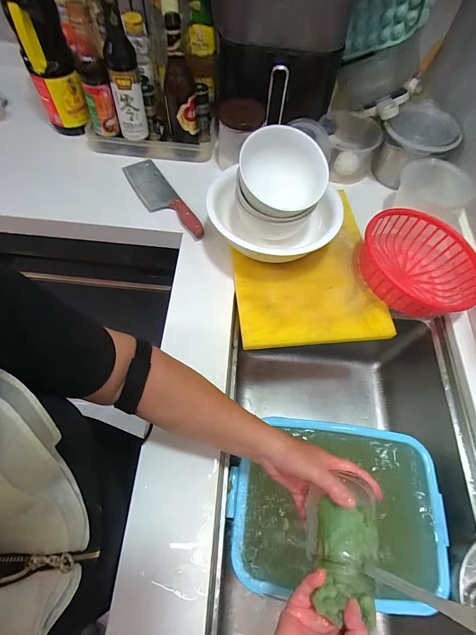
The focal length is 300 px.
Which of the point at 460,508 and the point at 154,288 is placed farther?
the point at 154,288

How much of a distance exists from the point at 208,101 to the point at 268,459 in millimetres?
808

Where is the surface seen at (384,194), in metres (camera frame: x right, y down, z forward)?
(0.367, -0.297, 0.813)

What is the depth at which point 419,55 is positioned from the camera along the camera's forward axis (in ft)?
2.794

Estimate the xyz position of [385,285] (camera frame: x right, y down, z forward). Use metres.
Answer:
(0.252, -0.049, 0.534)

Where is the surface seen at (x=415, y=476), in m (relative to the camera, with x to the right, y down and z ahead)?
(0.293, 0.266, 0.479)

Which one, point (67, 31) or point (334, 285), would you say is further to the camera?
point (67, 31)

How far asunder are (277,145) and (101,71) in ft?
1.418

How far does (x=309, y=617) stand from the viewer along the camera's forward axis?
28.1 cm

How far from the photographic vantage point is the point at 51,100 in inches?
30.09

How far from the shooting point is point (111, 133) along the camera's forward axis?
2.503 ft

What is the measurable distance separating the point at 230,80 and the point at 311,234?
523 mm

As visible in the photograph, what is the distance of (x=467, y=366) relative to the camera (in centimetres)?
56.7

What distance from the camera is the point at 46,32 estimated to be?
0.680m

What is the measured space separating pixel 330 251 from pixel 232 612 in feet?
2.356

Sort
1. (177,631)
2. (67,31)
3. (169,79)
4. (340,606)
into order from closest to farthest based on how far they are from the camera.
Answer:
1. (340,606)
2. (177,631)
3. (169,79)
4. (67,31)

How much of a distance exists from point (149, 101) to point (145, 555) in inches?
35.50

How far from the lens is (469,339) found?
578mm

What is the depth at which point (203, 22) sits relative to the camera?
2.346ft

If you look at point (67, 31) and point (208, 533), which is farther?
point (67, 31)

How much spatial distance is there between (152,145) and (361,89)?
564 mm

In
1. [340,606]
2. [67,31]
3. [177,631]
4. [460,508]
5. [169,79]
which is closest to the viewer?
[340,606]

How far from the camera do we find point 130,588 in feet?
1.148
